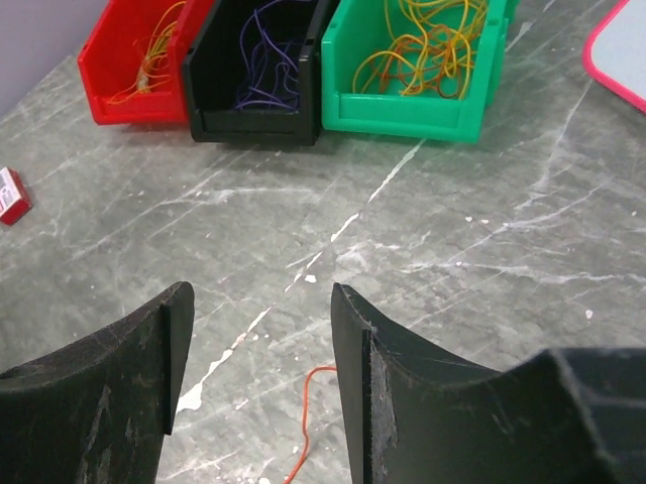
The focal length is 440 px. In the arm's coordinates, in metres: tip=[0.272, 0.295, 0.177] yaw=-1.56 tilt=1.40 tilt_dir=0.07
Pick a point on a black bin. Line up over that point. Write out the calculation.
Black bin: pixel (293, 19)
Spot straight below the gripper: (353, 388)
Error right in the picture ≈ -0.022 m
Error up in the picture ≈ 0.332 m
Picture right, in the arm's axes = (cos(yaw), sin(yaw)) = (cos(-1.56), sin(-1.56)) = (0.011, -1.000)
Picture up, in the arm's axes = (-sin(yaw), cos(yaw)) = (1.000, 0.011)
Move = error right · picture right + error up · picture up = -0.022 · (0.011, -1.000) + 0.332 · (1.000, 0.011) = (0.332, 0.026) m
Target = tip + move = (0.272, 0.295) + (0.332, 0.026) = (0.604, 0.321) m
Distance to move = √(0.332² + 0.026²) = 0.333 m
Lined up before the move (within 0.02 m)? 0.333 ≥ 0.02, so no
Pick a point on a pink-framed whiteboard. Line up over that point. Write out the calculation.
Pink-framed whiteboard: pixel (640, 52)
Spot straight below the gripper: (353, 388)
Error right in the picture ≈ 0.217 m
Error up in the picture ≈ 0.197 m
Picture right, in the arm's axes = (cos(yaw), sin(yaw)) = (cos(-1.56), sin(-1.56)) = (0.011, -1.000)
Picture up, in the arm's axes = (-sin(yaw), cos(yaw)) = (1.000, 0.011)
Move = error right · picture right + error up · picture up = 0.217 · (0.011, -1.000) + 0.197 · (1.000, 0.011) = (0.199, -0.215) m
Target = tip + move = (0.272, 0.295) + (0.199, -0.215) = (0.471, 0.080) m
Distance to move = √(0.199² + (-0.215)²) = 0.293 m
Lined up before the move (within 0.02 m)? 0.293 ≥ 0.02, so no
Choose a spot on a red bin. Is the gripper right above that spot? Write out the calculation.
Red bin: pixel (111, 55)
Spot straight below the gripper: (353, 388)
Error right in the picture ≈ -0.224 m
Error up in the picture ≈ 0.347 m
Picture right, in the arm's axes = (cos(yaw), sin(yaw)) = (cos(-1.56), sin(-1.56)) = (0.011, -1.000)
Picture up, in the arm's axes = (-sin(yaw), cos(yaw)) = (1.000, 0.011)
Move = error right · picture right + error up · picture up = -0.224 · (0.011, -1.000) + 0.347 · (1.000, 0.011) = (0.345, 0.228) m
Target = tip + move = (0.272, 0.295) + (0.345, 0.228) = (0.617, 0.523) m
Distance to move = √(0.345² + 0.228²) = 0.414 m
Lined up (within 0.02 m)? 0.414 ≥ 0.02, so no
